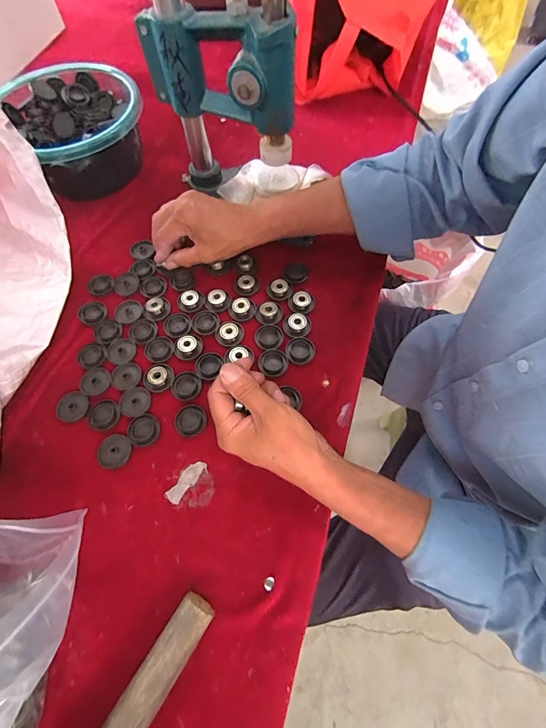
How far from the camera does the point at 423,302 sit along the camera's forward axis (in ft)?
2.33

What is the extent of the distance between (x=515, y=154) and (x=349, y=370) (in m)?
0.24

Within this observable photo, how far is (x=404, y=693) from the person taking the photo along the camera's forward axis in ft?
2.61

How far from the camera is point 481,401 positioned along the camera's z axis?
351 mm

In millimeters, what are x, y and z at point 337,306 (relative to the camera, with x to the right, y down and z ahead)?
(81, -73, 420)

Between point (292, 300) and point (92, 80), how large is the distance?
474 mm

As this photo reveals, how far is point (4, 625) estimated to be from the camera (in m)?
0.24

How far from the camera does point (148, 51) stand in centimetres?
35.0

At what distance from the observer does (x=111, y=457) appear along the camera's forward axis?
34.0 centimetres

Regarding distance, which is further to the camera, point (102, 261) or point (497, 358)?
point (102, 261)

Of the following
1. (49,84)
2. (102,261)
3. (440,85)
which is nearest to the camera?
(102,261)

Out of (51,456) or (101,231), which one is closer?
(51,456)

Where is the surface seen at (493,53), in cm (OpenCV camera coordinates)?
(96.1, -135.5, 145.9)

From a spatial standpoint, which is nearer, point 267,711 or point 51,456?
point 267,711

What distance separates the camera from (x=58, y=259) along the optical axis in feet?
1.40

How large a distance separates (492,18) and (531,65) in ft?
5.71

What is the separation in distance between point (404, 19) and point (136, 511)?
30.75 inches

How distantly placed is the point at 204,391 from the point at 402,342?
39.1 cm

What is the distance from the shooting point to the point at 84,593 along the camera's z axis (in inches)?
11.52

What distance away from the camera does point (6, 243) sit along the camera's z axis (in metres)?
0.46

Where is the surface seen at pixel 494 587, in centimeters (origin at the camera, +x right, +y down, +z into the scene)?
(17.1, 17.2, 25.8)

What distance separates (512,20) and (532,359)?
1967 millimetres

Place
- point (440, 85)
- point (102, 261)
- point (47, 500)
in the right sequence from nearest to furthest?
point (47, 500), point (102, 261), point (440, 85)
